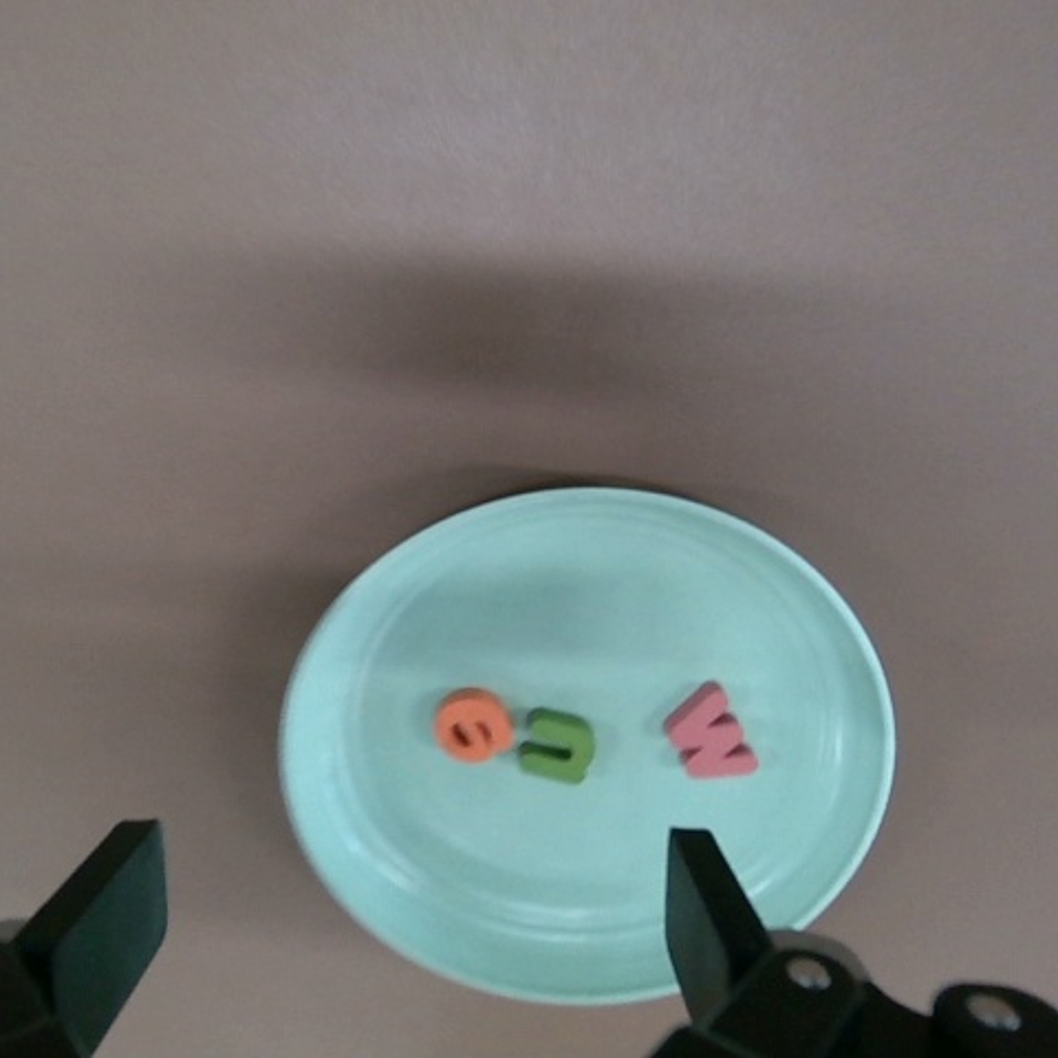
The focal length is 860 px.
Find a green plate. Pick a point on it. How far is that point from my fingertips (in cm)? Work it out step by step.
Where the fingertips would meet: pixel (423, 843), depth ≈ 16.4 cm
Green plate: pixel (609, 596), depth ≈ 27.7 cm
Forward = object depth - fingertip depth = 27.7 - 16.4 = 11.3 cm
Right of the fingertips ≈ 5.3 cm
Down from the fingertips ≈ -3.9 cm
Distance = sqrt(forward^2 + right^2 + down^2) = sqrt(11.3^2 + 5.3^2 + (-3.9)^2) = 13.1 cm
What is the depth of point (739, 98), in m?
0.230
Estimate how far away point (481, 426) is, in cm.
26.6
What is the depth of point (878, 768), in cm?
27.1
